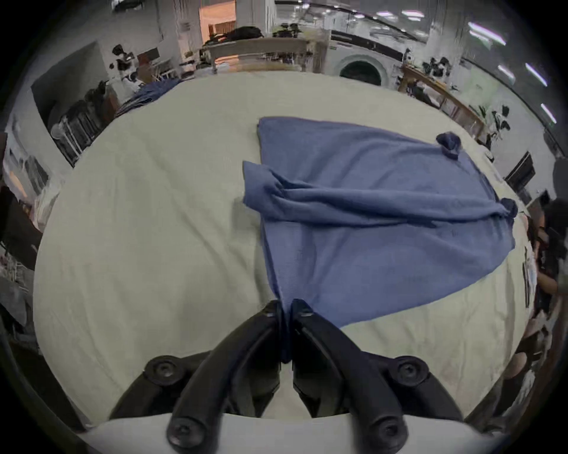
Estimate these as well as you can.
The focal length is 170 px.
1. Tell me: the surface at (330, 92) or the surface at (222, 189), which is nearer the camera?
The surface at (222, 189).
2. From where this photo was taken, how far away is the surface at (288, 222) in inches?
6.8 in.
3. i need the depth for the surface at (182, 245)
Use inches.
5.7 in.
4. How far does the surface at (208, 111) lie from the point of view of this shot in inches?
10.9 in.
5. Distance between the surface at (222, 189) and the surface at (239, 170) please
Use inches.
1.3 in.
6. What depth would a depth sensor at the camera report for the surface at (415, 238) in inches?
7.1 in.
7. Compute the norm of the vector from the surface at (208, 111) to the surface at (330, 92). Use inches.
13.0 in.
